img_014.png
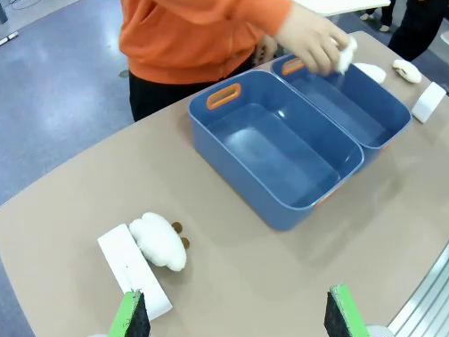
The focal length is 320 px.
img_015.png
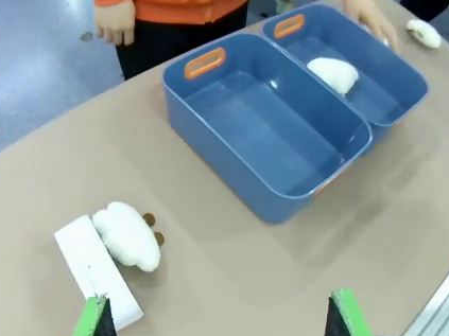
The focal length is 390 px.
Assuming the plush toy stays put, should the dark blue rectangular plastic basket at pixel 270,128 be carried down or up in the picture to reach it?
down

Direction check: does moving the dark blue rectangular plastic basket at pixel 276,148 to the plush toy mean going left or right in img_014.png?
left

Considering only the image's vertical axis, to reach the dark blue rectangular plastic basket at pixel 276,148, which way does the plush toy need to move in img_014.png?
up

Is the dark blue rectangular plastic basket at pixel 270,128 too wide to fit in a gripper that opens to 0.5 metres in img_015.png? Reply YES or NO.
NO

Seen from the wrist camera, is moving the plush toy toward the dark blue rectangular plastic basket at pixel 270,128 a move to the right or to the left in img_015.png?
right

